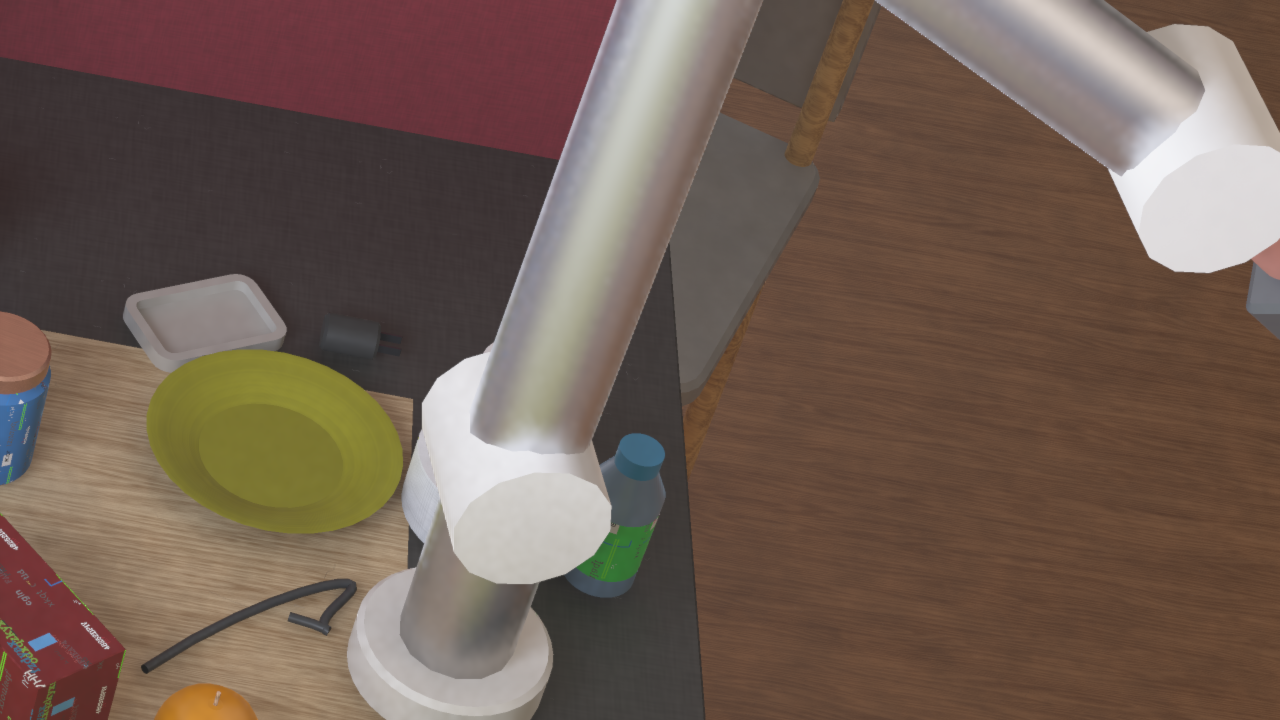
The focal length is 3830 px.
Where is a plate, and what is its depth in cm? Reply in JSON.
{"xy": [274, 441], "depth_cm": 251.6}
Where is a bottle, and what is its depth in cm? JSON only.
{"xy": [628, 517], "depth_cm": 244.9}
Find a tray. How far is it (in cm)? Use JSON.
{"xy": [203, 320], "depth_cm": 258.5}
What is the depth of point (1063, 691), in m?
3.951
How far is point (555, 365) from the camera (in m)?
2.190
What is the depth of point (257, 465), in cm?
249.5
